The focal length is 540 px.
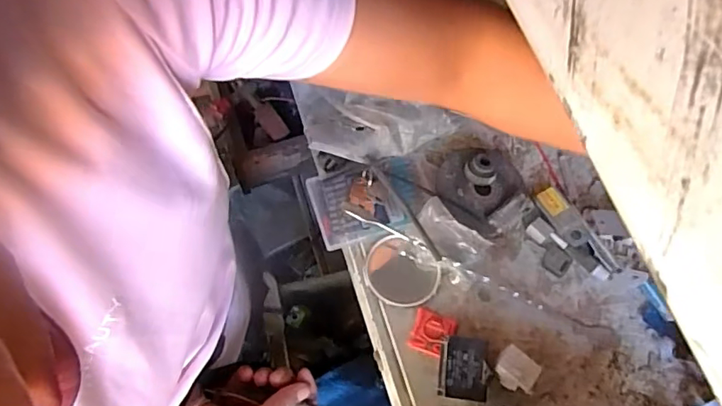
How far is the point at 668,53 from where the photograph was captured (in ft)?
0.239

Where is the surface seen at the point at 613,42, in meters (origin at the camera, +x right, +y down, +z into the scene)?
(0.039, -0.024, 0.083)

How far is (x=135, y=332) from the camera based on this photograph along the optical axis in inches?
11.98

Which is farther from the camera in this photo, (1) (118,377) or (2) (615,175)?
(1) (118,377)

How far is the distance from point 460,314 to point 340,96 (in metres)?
0.213

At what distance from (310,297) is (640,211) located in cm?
71.8

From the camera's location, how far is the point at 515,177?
504 mm

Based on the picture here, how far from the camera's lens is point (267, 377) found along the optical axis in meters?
0.482

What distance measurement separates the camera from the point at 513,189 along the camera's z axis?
1.621 feet

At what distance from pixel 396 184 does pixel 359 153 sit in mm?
44

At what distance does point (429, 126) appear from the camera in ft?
1.625

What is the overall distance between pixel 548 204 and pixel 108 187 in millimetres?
374

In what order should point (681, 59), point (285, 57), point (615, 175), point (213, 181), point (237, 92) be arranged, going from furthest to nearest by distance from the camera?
point (237, 92)
point (213, 181)
point (285, 57)
point (615, 175)
point (681, 59)

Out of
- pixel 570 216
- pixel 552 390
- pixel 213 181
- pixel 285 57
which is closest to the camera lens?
pixel 285 57

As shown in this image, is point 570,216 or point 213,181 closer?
point 213,181

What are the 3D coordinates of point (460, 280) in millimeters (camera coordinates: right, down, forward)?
(85, 67, 466)

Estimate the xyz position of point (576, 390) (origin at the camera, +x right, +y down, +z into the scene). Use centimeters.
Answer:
(17.4, 15.1, 43.8)

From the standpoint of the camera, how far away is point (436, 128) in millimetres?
499

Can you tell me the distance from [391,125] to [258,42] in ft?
0.760

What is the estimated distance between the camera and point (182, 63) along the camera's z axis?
239mm

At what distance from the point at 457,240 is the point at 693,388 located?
0.732 ft

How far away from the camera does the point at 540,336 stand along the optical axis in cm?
45.2

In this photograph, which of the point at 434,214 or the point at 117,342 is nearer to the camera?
the point at 117,342
